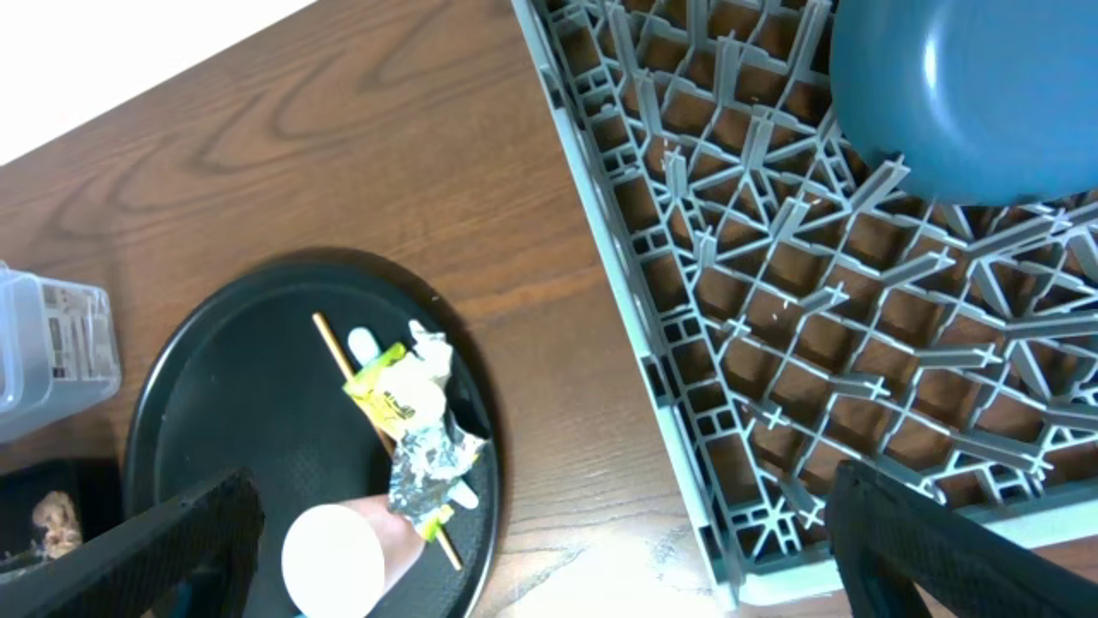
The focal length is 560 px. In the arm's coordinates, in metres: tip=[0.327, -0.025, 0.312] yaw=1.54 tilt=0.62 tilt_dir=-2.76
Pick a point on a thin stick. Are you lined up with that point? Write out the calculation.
Thin stick: at (318, 316)
Spot straight below the gripper: (654, 422)
Offset right in the picture: about -0.289 m
Offset up in the picture: about 0.074 m
Picture right, in the arm's axes = (cos(yaw), sin(yaw)) = (cos(1.54), sin(1.54)) = (0.031, 1.000)
Picture up, in the arm's axes = (-sin(yaw), cos(yaw)) = (-1.000, 0.031)
Move = offset right * picture right + offset up * picture up = -0.289 * (0.031, 1.000) + 0.074 * (-1.000, 0.031) = (-0.083, -0.287) m
New position = tip + move = (0.327, -0.025) + (-0.083, -0.287) = (0.244, -0.312) m
Distance to move = sqrt((-0.083)^2 + (-0.287)^2) = 0.299 m
Lined up (within 0.02 m)? 0.299 >= 0.02, so no
